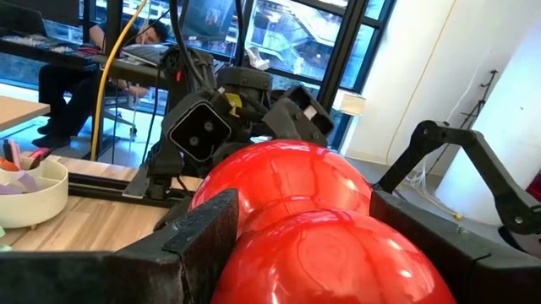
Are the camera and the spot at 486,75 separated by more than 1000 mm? Yes.
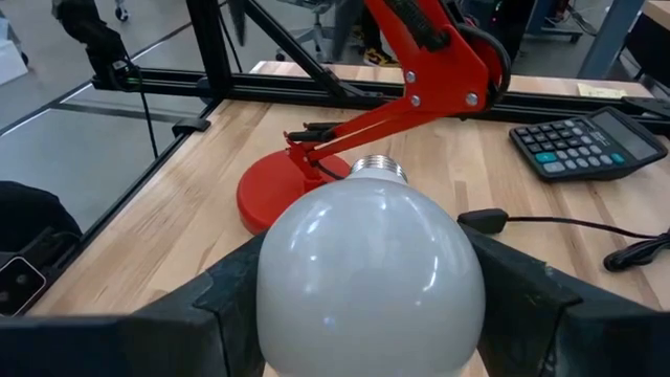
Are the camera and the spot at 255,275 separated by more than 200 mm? No.
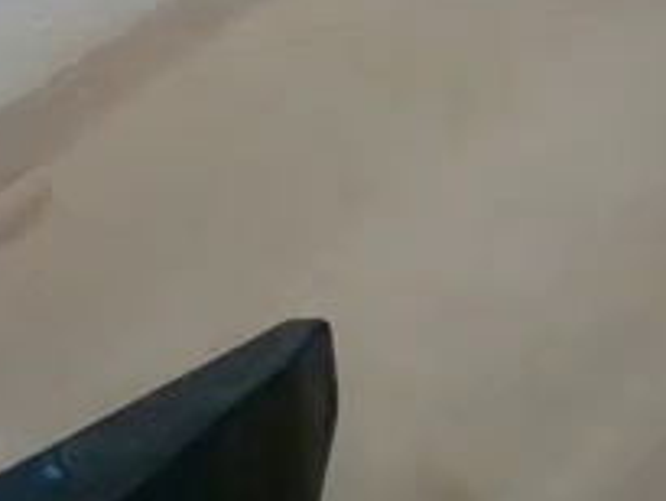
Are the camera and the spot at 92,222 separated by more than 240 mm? No.
